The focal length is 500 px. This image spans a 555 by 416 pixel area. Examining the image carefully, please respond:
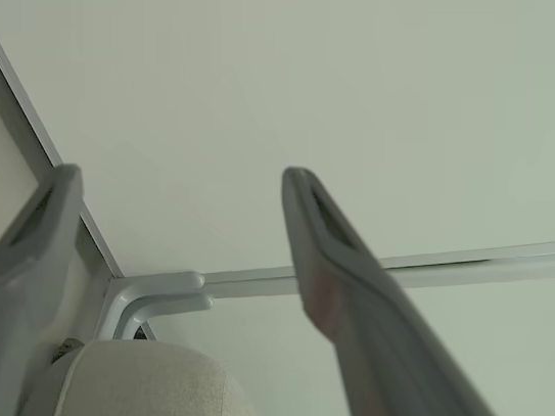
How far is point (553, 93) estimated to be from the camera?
67.0 cm

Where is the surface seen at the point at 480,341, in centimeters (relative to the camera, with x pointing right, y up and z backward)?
(33.3, -22.1, -95.3)

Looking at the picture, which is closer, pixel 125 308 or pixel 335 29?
pixel 335 29

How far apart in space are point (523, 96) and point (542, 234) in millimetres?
229

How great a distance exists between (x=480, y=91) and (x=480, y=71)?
0.095ft

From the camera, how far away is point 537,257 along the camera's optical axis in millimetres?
829

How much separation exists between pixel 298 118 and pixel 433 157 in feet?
0.62

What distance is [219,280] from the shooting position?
0.92 metres

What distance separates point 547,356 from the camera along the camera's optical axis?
3.157 feet

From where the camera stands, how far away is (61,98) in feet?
2.25

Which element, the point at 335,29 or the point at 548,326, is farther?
the point at 548,326

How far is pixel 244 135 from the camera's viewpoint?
709 mm

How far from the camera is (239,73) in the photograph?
2.121 ft

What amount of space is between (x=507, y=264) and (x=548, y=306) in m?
0.11

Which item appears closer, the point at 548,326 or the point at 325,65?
the point at 325,65

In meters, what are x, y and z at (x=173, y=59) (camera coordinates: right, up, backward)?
(-0.132, 0.193, -0.634)

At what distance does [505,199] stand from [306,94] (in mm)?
321

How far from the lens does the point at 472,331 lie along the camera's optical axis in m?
0.94

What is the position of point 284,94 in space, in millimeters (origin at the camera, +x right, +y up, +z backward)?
(10, 148, -666)

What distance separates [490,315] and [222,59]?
60.3cm

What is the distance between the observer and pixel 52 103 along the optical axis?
2.268 feet
